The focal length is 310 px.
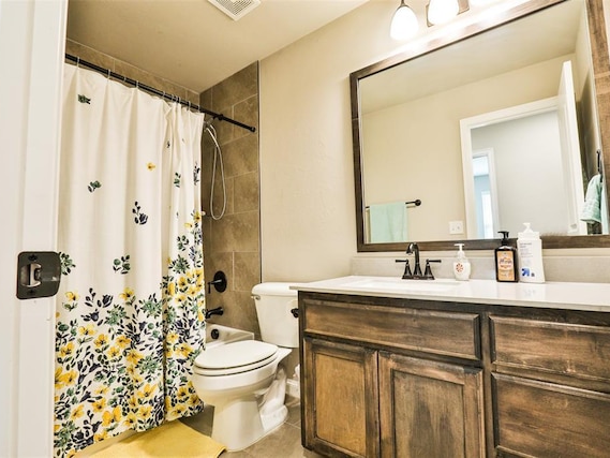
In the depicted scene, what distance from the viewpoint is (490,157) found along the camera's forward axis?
4.76ft

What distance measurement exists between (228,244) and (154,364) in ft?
3.41

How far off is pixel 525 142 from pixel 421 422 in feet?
4.03

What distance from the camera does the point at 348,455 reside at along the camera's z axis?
122 centimetres

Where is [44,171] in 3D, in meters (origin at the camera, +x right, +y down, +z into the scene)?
(-0.35, -0.08, 0.43)

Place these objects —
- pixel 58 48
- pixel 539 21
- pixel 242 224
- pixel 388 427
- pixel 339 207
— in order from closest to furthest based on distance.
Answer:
pixel 58 48
pixel 388 427
pixel 539 21
pixel 339 207
pixel 242 224

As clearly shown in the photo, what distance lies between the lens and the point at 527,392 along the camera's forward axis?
88 cm

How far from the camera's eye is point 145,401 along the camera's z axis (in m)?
1.67

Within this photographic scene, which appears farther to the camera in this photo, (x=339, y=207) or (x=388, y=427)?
(x=339, y=207)

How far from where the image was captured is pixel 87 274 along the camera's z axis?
1.56 meters

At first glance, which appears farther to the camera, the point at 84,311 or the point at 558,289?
the point at 84,311

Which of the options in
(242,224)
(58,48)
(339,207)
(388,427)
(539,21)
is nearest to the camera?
(58,48)

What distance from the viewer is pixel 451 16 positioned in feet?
4.96

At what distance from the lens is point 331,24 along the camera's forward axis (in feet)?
6.48

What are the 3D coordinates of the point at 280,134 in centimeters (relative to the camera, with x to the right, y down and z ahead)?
(-17, -67, 222)

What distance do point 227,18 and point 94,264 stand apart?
5.32 feet

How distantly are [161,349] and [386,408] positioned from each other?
1.26 meters

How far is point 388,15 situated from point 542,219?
1.34m

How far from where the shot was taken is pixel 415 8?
166 centimetres

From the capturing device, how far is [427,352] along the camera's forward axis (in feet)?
3.48

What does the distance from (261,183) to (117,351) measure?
4.43 feet

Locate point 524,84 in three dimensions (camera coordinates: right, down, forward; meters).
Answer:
(0.98, -0.65, 1.39)

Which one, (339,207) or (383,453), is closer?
(383,453)
